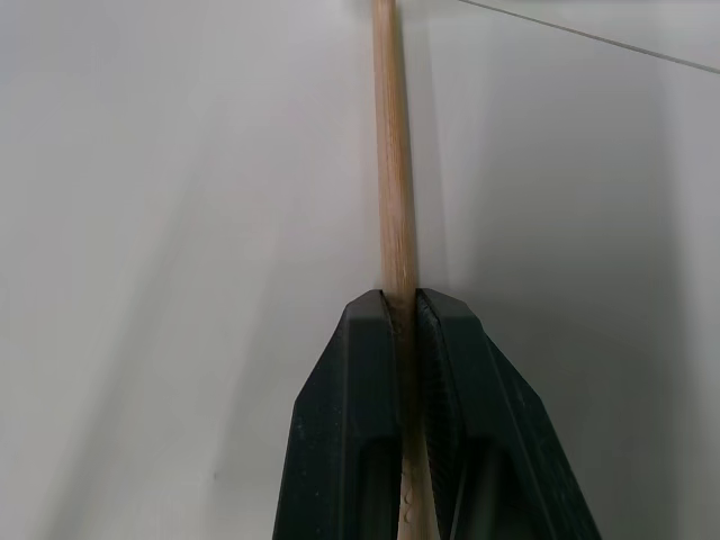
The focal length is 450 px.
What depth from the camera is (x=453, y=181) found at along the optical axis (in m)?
0.108

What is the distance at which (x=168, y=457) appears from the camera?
9.2cm

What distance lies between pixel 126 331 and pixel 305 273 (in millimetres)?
43

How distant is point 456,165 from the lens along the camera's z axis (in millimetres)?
109

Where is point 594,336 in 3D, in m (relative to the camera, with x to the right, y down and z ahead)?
(0.050, 0.014, 0.095)

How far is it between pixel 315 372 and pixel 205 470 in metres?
0.040

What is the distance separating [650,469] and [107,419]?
11.1cm

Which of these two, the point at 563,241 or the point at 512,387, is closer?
the point at 512,387

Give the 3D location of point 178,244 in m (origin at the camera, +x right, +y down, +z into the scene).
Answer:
(-0.043, -0.007, 0.107)

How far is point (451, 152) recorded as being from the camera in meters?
0.110

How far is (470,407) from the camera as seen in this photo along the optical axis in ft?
0.202

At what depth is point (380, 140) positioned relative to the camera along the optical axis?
0.110 metres

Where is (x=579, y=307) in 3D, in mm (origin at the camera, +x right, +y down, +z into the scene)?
(48, 8, 97)

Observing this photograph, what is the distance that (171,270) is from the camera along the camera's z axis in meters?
0.105

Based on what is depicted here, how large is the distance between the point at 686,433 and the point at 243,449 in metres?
0.089

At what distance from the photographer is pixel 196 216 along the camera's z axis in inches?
4.31

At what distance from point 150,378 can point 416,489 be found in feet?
0.200

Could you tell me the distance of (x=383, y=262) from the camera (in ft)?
0.335

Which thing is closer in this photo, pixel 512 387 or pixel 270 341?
pixel 512 387

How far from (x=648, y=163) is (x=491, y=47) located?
51 millimetres
